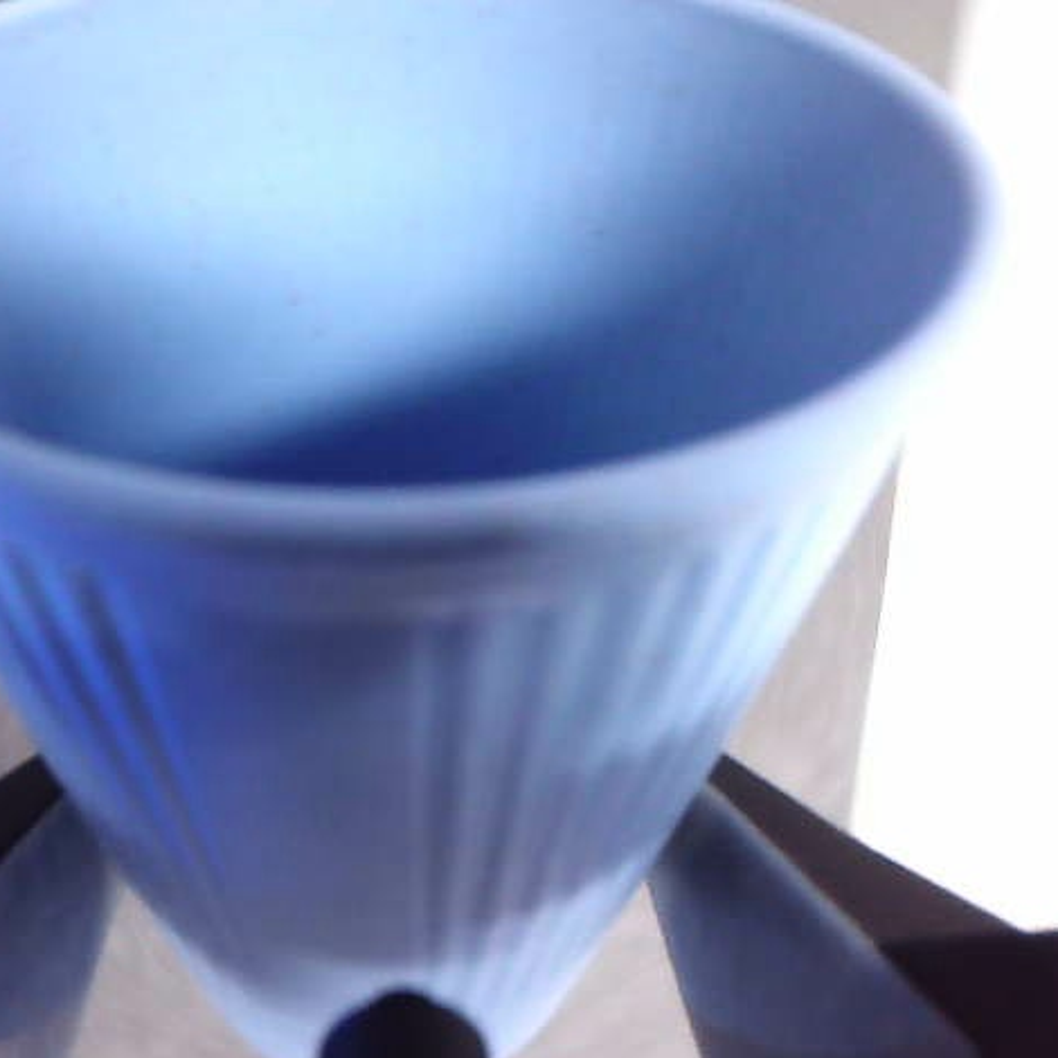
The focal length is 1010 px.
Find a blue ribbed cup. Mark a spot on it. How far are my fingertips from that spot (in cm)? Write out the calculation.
Where the fingertips would meet: at (386, 733), depth: about 13.4 cm
Blue ribbed cup: at (377, 404), depth: about 11.8 cm
Forward = object depth - fingertip depth = 11.8 - 13.4 = -1.6 cm
Right of the fingertips: about -0.1 cm
Down from the fingertips: about -4.1 cm
Straight-line distance = sqrt(forward^2 + right^2 + down^2) = sqrt((-1.6)^2 + (-0.1)^2 + (-4.1)^2) = 4.4 cm
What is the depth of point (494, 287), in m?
0.107
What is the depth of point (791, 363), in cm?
8.5
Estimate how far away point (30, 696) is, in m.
0.070
